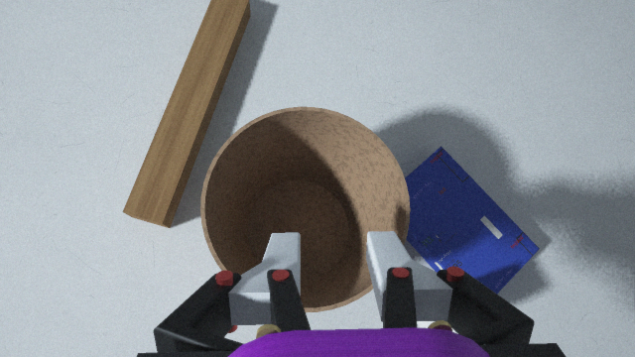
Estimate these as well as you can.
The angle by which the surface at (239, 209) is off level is 77 deg.
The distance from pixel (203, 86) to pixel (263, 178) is 0.07 m.
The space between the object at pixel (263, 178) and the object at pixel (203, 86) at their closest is 0.04 m.
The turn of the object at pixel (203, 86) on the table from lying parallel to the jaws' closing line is 73 deg.
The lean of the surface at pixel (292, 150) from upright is 11 deg.
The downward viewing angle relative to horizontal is 74 deg.
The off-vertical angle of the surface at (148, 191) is 90 deg.
